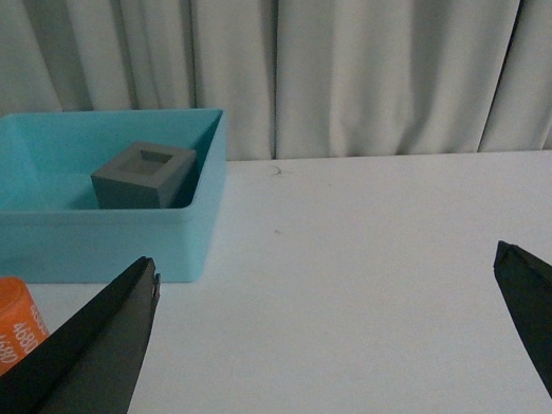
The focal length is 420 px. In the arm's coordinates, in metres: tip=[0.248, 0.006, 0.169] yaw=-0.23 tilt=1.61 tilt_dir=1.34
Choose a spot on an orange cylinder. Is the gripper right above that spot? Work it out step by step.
Orange cylinder: pixel (3, 325)
Going straight down, the gripper lands: below the image
Gap right in the image ≈ -0.225 m
Gap up in the image ≈ 0.150 m
Image right, in the arm's axes = (cos(yaw), sin(yaw)) = (cos(-0.23), sin(-0.23)) = (0.974, -0.228)
Image up, in the arm's axes = (-sin(yaw), cos(yaw)) = (0.228, 0.974)
Move = gap right * image right + gap up * image up = -0.225 * (0.974, -0.228) + 0.150 * (0.228, 0.974) = (-0.185, 0.197) m
New position = tip + move = (0.248, 0.006) + (-0.185, 0.197) = (0.063, 0.203) m
Length of the move = sqrt((-0.185)^2 + 0.197^2) = 0.270 m
Lined up (within 0.02 m)? 0.270 >= 0.02, so no
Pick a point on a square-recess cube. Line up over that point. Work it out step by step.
Square-recess cube: pixel (145, 174)
Going straight down, the gripper lands: below the image
Gap right in the image ≈ -0.168 m
Gap up in the image ≈ 0.357 m
Image right, in the arm's axes = (cos(yaw), sin(yaw)) = (cos(-0.23), sin(-0.23)) = (0.974, -0.228)
Image up, in the arm's axes = (-sin(yaw), cos(yaw)) = (0.228, 0.974)
Move = gap right * image right + gap up * image up = -0.168 * (0.974, -0.228) + 0.357 * (0.228, 0.974) = (-0.082, 0.386) m
New position = tip + move = (0.248, 0.006) + (-0.082, 0.386) = (0.166, 0.392) m
Length of the move = sqrt((-0.082)^2 + 0.386^2) = 0.395 m
Lined up already (within 0.02 m)? 0.395 >= 0.02, so no
